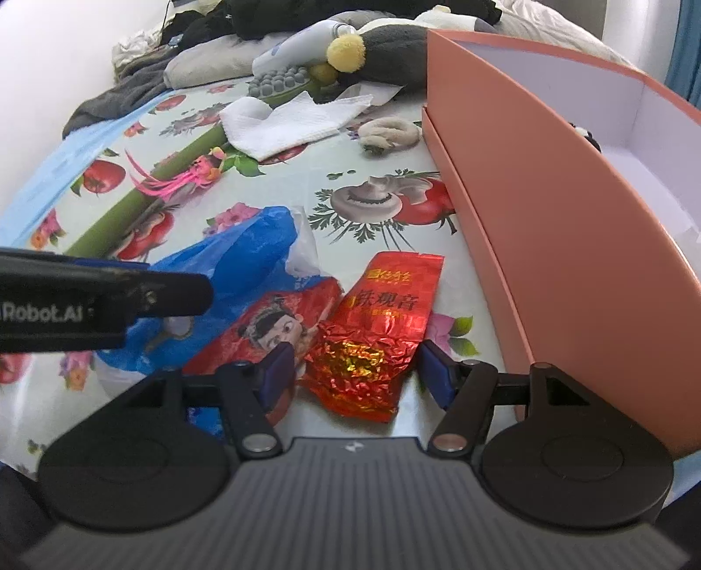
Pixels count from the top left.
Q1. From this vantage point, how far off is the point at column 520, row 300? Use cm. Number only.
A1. 14.2

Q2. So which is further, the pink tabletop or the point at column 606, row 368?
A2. can't see any pink tabletop

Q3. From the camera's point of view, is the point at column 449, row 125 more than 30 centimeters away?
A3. no

